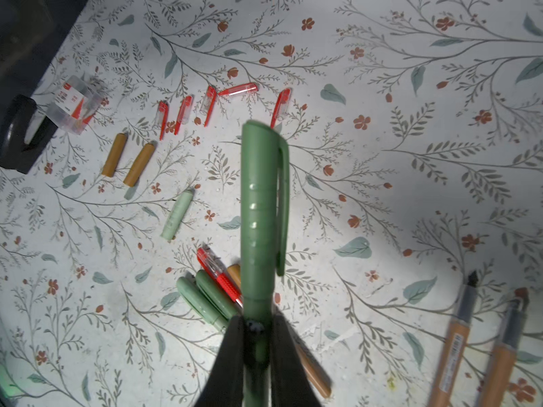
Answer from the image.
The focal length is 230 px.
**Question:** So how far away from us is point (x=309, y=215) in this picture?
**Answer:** Roughly 24.2 centimeters

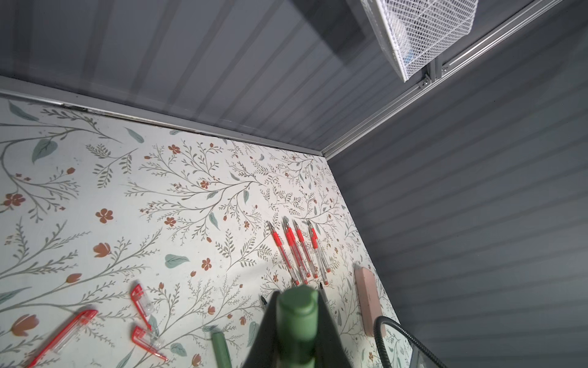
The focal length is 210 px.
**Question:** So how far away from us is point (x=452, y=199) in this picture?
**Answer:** Roughly 66.9 centimeters

